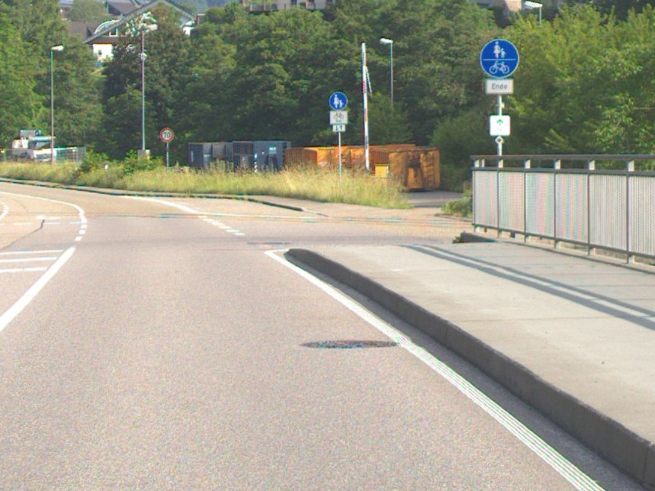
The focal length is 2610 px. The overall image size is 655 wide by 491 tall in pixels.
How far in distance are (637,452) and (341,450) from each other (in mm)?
1572

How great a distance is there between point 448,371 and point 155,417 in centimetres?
373

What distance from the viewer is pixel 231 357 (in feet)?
63.1

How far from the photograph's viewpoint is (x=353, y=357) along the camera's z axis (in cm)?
1910

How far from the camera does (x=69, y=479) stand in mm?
11963

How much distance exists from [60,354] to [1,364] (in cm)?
111

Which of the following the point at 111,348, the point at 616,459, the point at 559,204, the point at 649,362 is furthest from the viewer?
the point at 559,204

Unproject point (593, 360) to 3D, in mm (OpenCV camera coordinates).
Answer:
(1672, 716, 16490)

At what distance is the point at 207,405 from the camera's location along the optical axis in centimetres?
1547

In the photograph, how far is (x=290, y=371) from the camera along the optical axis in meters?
18.1

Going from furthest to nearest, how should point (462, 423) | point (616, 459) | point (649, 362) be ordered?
point (649, 362) → point (462, 423) → point (616, 459)

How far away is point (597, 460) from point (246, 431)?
2162 mm

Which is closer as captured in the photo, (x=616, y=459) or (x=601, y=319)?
(x=616, y=459)

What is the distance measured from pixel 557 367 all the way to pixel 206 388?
2.29m

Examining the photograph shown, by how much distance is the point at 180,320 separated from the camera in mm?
23391

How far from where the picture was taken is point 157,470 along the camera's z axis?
12.3 metres

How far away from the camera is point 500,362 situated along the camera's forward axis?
59.5ft

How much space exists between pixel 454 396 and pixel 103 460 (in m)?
4.07

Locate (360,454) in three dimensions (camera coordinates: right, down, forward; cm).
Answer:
(16, 103, 1305)

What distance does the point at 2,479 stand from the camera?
11.9 m

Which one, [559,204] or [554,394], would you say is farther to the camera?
[559,204]

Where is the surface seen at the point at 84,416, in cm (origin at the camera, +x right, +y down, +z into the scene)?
(-139, 97, 1491)

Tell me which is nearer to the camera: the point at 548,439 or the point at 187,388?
the point at 548,439
